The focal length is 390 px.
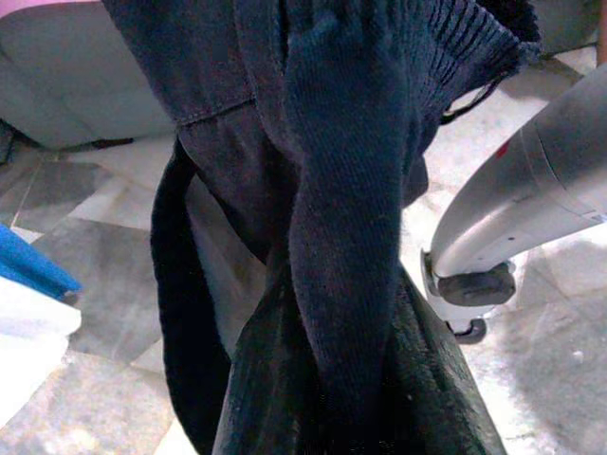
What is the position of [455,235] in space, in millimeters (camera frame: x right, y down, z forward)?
(156, 8, 394)

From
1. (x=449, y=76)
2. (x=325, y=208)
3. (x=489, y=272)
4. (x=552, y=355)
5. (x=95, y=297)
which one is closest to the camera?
(x=325, y=208)

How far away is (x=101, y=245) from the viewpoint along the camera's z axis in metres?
0.923

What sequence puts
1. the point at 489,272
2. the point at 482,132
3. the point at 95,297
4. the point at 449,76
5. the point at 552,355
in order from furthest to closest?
the point at 482,132 → the point at 95,297 → the point at 552,355 → the point at 489,272 → the point at 449,76

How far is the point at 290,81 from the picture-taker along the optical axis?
62 mm

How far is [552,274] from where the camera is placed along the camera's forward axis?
2.558 feet

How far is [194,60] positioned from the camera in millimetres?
93

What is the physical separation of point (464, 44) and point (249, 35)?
0.045m

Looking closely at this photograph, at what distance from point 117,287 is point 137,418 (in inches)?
11.32

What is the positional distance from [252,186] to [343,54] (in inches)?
2.16

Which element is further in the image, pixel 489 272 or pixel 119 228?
pixel 119 228

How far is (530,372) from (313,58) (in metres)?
0.809

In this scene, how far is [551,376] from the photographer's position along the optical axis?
68.5cm

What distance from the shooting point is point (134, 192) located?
0.987 m

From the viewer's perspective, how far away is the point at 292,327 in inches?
2.48

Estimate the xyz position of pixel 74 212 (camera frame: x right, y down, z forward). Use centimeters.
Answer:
(-59.4, -3.8, 97.9)

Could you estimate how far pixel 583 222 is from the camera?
0.291 metres

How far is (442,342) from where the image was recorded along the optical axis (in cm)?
6.2

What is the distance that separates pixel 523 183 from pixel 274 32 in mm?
293

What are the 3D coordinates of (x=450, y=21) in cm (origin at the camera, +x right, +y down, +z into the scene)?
(2.9, -4.2, 7.6)

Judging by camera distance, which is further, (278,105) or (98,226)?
(98,226)

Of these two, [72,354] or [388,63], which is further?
[72,354]

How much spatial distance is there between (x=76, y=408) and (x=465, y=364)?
2.961ft
